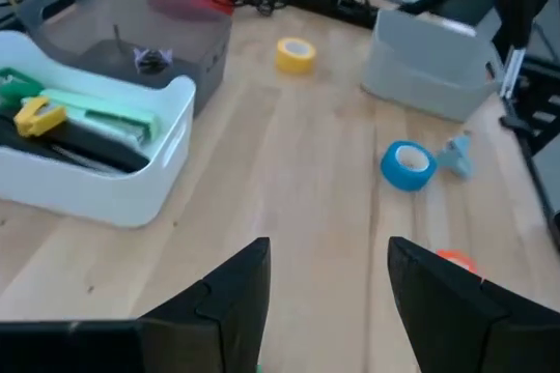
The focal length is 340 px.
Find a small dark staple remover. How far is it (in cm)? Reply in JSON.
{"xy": [149, 59], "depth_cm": 43.6}
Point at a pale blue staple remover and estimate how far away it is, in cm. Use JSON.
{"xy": [458, 155], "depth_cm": 43.9}
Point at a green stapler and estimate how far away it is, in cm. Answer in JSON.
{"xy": [99, 114], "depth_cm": 34.1}
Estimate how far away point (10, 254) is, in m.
0.268
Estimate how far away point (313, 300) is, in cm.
29.7
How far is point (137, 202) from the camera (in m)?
0.271
